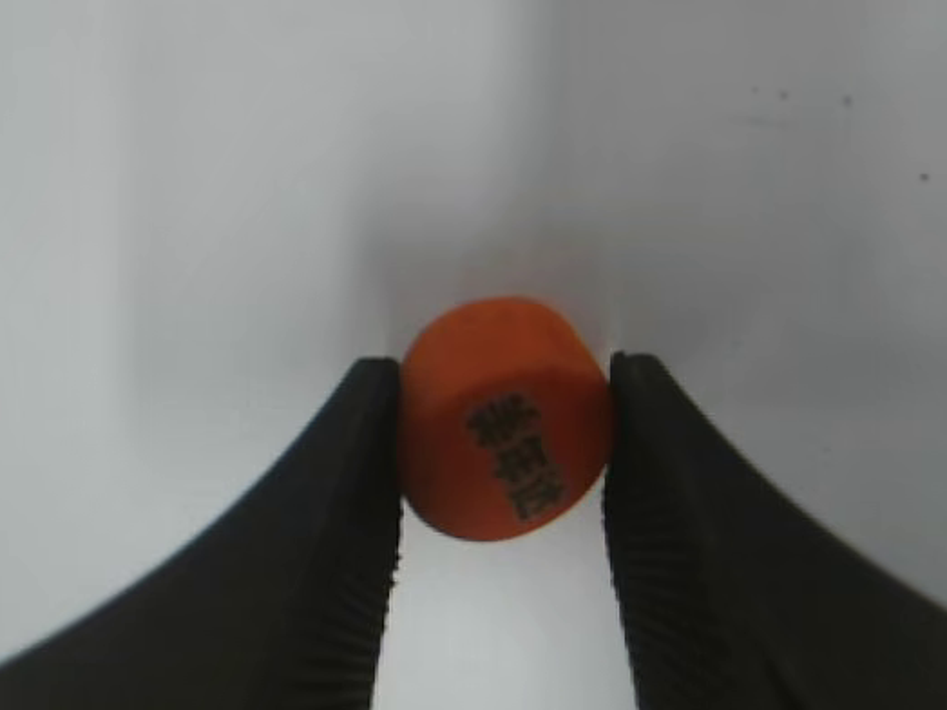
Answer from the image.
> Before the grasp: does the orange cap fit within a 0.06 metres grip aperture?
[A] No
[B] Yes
B
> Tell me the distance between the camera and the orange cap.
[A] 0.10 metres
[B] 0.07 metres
A
